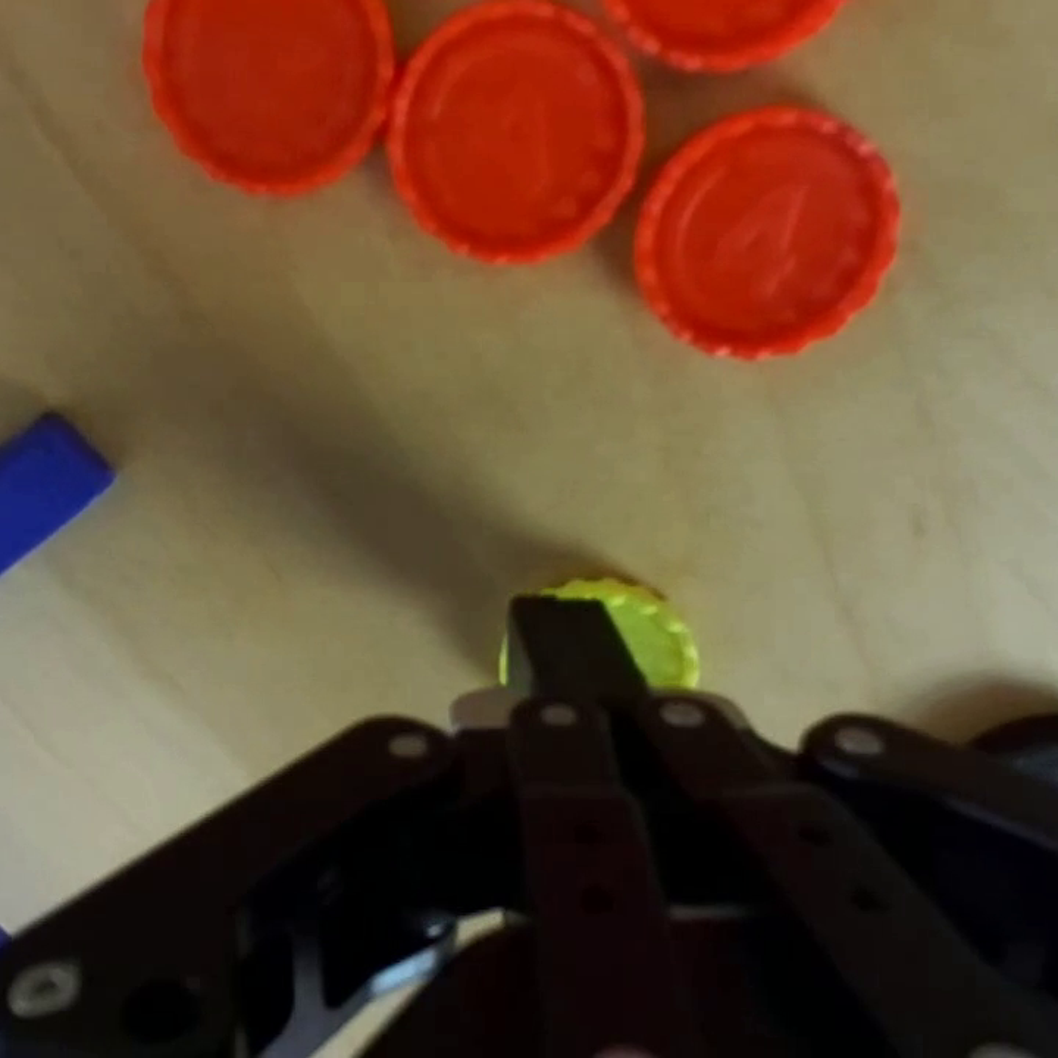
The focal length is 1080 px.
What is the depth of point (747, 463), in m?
0.159
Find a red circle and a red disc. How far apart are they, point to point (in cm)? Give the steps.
Red circle: at (517, 105), depth ≈ 13.2 cm
Red disc: at (269, 71), depth ≈ 13.5 cm
Gap across the image ≈ 3.1 cm
Depth gap = 13.5 − 13.2 = 0.3 cm
Straight-line distance = √(gap across the image² + depth gap²) = √(3.1² + 0.3²) = 3.1 cm
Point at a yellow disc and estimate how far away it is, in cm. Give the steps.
Location: (661, 644)
Opposite edges: (582, 579), (699, 678)
Size in the image = √((699 − 582)² + (678 − 579)²) = 153 px
Physical size ≈ 2.6 cm
Distance from the camera = focal length × physical size ÷ size in the image = 1080 × 2.6 ÷ 153 = 18.4 cm
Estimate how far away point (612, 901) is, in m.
0.089
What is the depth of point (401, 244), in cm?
15.0
